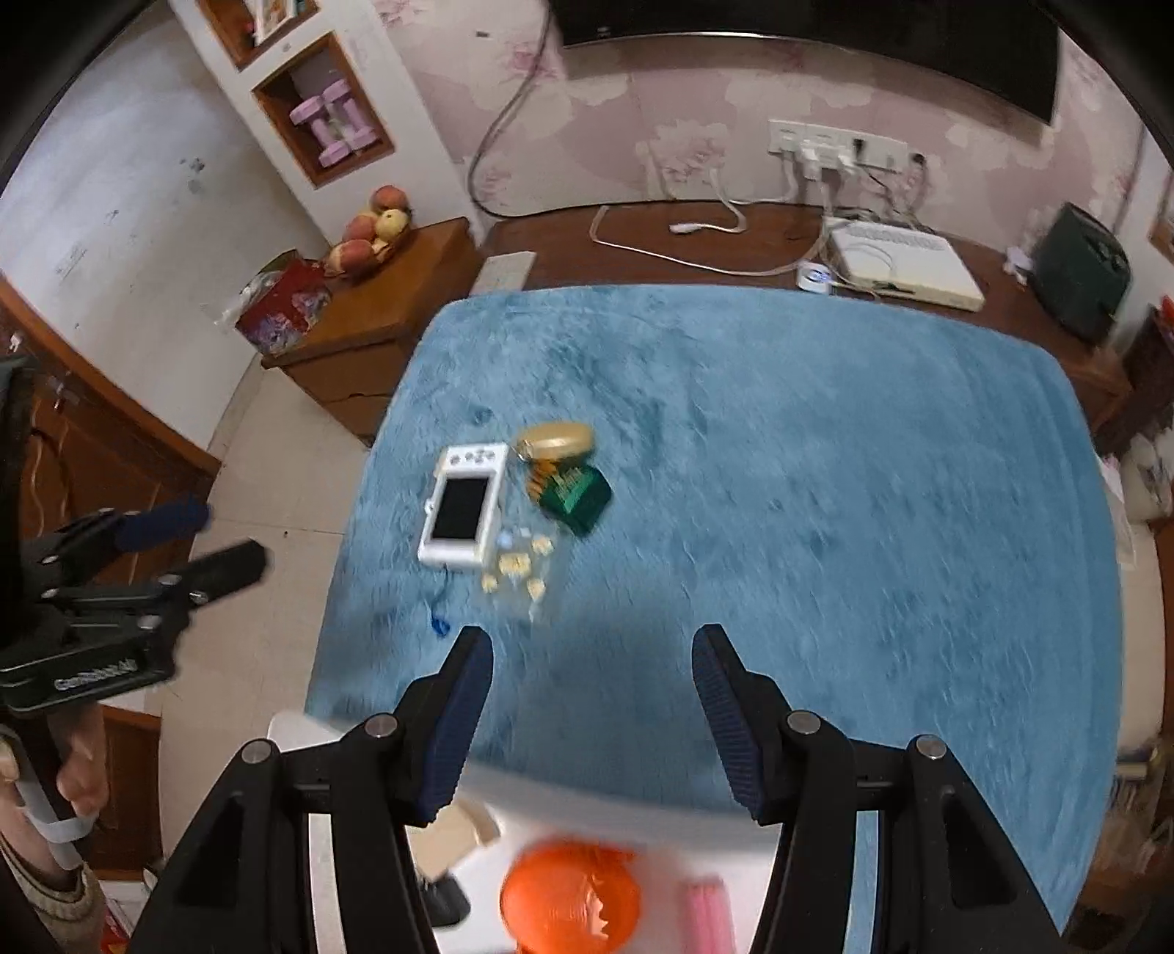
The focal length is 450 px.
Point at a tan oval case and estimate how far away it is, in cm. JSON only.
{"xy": [555, 437], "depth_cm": 27.8}
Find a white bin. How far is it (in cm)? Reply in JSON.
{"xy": [290, 731], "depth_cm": 20.1}
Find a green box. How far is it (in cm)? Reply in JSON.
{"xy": [575, 497], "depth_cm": 26.1}
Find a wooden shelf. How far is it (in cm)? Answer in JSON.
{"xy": [734, 246], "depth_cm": 78.0}
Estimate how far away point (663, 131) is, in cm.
71.4
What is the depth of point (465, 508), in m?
0.291
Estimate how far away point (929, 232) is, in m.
0.691
